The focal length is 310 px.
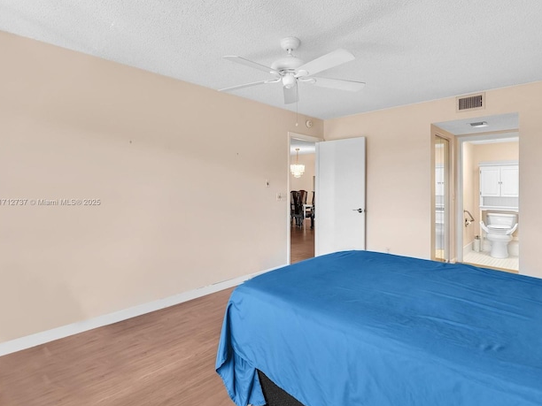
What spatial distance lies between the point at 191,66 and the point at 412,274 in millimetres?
2634

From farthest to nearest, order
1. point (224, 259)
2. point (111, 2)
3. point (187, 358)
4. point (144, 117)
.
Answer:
point (224, 259) > point (144, 117) > point (187, 358) > point (111, 2)

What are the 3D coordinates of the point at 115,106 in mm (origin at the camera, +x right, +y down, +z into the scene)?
(-1458, -906, 2910)

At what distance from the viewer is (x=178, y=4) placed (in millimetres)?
1988

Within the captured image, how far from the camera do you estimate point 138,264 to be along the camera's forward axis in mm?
3100

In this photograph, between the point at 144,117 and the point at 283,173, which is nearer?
the point at 144,117

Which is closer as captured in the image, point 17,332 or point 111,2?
point 111,2

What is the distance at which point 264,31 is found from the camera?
229cm

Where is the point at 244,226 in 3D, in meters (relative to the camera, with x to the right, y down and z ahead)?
(-0.35, 0.32, 4.12)

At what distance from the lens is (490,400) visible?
0.93 m

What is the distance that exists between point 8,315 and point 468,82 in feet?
15.9

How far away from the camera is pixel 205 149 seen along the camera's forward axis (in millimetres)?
3628

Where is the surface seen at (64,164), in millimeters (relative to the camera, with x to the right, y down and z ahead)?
(-1751, -330, 2625)

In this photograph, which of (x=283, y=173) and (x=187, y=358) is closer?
(x=187, y=358)

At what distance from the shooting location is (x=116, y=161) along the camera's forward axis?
2.92 m

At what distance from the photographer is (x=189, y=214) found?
11.5ft

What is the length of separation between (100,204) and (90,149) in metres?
0.51

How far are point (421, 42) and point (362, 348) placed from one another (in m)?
2.41

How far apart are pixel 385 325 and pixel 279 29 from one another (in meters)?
2.06

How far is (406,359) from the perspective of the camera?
3.65 feet

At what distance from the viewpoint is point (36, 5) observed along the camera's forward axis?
200 centimetres

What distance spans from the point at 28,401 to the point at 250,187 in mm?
2932

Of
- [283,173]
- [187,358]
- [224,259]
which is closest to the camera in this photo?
[187,358]
